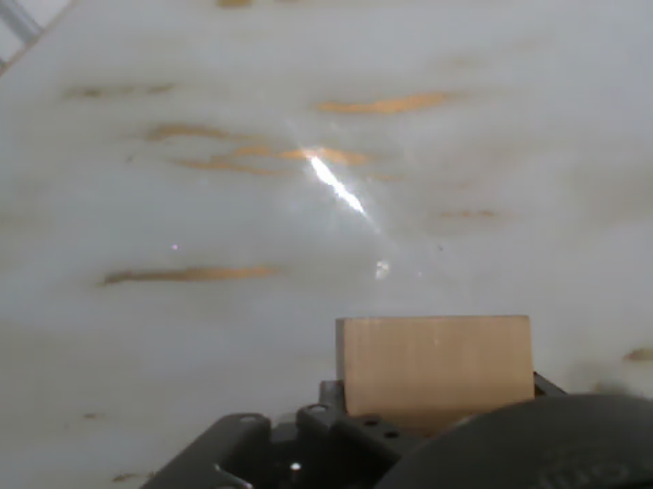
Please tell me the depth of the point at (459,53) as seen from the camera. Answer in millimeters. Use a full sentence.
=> The point at (459,53) sits 312 millimeters from the camera.
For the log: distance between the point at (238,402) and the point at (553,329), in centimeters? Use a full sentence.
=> The distance separating the point at (238,402) and the point at (553,329) is roughly 16.0 centimeters.
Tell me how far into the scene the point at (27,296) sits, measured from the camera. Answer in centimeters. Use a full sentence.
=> Looking through the camera, the point at (27,296) is about 31.7 centimeters away.
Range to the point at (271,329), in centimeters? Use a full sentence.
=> Relative to the camera, the point at (271,329) sits at a depth of 31.0 centimeters.
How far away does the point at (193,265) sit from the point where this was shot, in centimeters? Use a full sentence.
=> Looking through the camera, the point at (193,265) is about 31.4 centimeters away.
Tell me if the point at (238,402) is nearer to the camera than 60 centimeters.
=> yes
